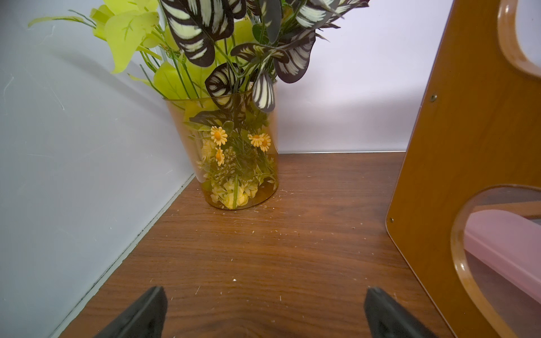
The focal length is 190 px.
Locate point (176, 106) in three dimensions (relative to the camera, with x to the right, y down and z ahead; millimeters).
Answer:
(-123, -93, 246)

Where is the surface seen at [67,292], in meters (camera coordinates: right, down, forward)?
(-0.250, 0.124, 0.232)

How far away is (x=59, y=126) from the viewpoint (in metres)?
0.233

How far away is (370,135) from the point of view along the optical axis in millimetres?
454

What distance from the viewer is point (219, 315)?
193 millimetres

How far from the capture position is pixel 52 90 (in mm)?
229

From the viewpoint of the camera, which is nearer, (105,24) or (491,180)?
(491,180)

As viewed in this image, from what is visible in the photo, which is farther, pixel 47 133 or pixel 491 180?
pixel 47 133

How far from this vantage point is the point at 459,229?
151 millimetres

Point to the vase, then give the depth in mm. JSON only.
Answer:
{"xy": [237, 163], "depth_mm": 284}

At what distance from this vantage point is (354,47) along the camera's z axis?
14.77 inches

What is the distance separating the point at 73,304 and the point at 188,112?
0.264 metres

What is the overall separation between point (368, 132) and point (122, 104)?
1.614 ft

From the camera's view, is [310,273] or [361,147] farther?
[361,147]

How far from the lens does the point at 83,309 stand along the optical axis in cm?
21.7

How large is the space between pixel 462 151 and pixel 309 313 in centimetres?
18.1

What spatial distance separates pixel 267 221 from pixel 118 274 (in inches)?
8.17

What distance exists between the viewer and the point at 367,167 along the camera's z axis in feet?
1.262
